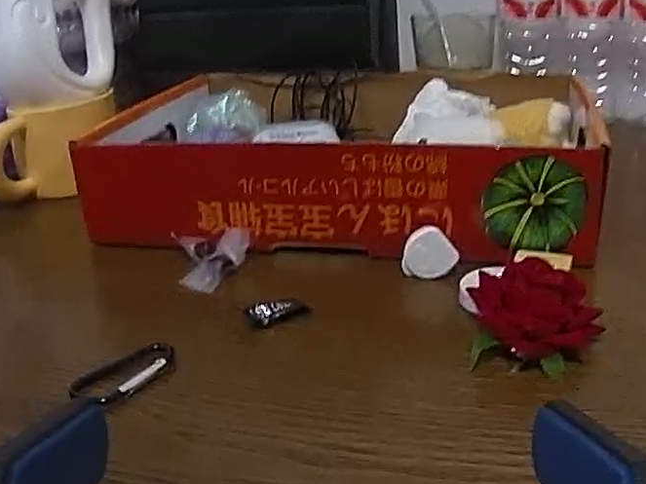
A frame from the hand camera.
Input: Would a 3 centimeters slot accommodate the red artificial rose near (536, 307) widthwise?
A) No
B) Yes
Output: A
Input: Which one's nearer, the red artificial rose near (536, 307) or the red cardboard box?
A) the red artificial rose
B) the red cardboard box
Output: A
